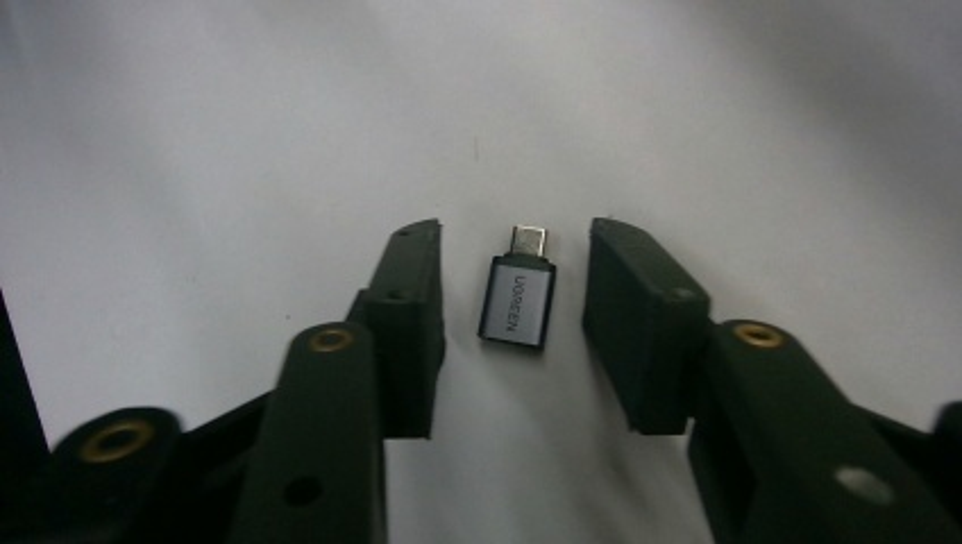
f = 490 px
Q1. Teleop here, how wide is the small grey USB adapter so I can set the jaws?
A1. 14mm

